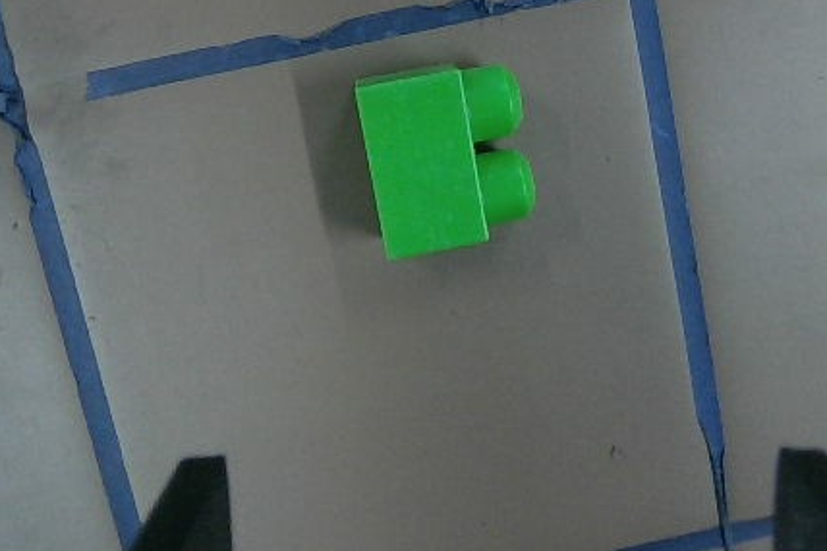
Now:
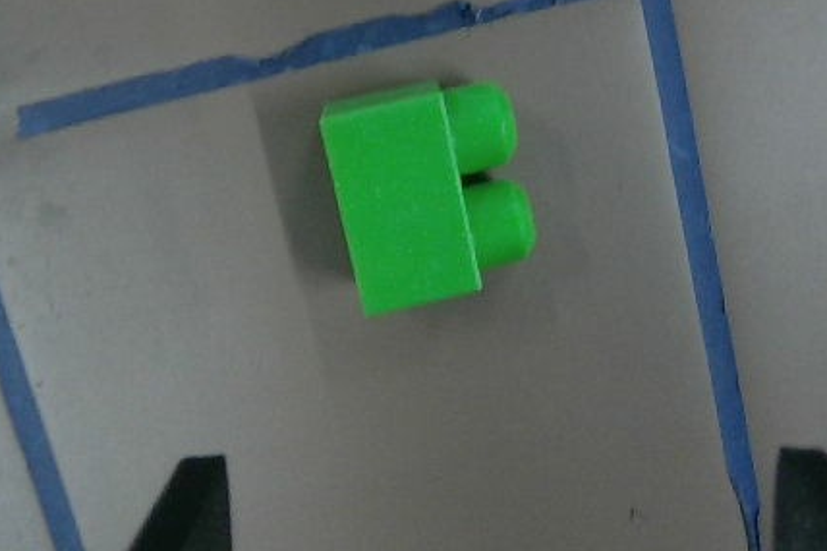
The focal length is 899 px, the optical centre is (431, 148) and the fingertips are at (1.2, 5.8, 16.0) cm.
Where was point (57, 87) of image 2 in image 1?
[123, 57]
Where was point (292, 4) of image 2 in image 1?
out of view
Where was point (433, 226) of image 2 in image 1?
[448, 184]
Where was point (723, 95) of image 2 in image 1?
[699, 86]
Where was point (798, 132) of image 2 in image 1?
[763, 120]
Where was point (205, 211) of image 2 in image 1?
[247, 170]
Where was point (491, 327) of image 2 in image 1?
[494, 276]
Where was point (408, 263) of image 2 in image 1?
[426, 216]
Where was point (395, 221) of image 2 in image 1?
[416, 179]
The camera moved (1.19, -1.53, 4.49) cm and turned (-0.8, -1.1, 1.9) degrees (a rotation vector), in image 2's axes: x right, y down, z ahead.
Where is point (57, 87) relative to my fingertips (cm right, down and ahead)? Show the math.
In image 1: (123, 57)
Lens distortion: small
Without the rotation = (123, 57) rotated by (0.8, 1.1, -1.9) degrees = (139, 55)
Shift in x = 139 − 57 = 82 px
Pixels from centre = 139 − 431 = -292 px
Depth = (focal length × move right − pixels from centre × move ahead) / shift = (899 × 1.19 − (-292) × 4.49) / 82 = (1069.81 − (-1311.08)) / 82 = 2380.89 / 82 = 29.0 cm
Right of the camera = (x − centre x) × depth / focal length = (57 − 431) × 29.0 / 899 = -12.1 cm
Down from the camera = (y − centre y) × depth / focal length = (87 − 148) × 29.0 / 899 = -2.0 cm
Offset = (right, down, depth) − fingertips = (-12.1, -2.0, 29.0) − (1.2, 5.8, 16.0) = (-13.3, -7.8, 13.0) cm
Between the fingers? no
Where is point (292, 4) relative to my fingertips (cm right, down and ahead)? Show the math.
In image 1: out of view, so can't triangulate
Depth ≈ 28.9 cm
Right of the camera = (x − centre x) × depth / focal length = (292 − 431) × 28.9 / 899 = -4.5 cm
Down from the camera = (y − centre y) × depth / focal length = (4 − 148) × 28.9 / 899 = -4.6 cm
Offset = (right, down, depth) − fingertips = (-4.5, -4.6, 28.9) − (1.2, 5.8, 16.0) = (-5.7, -10.4, 12.9) cm
Between the fingers? no
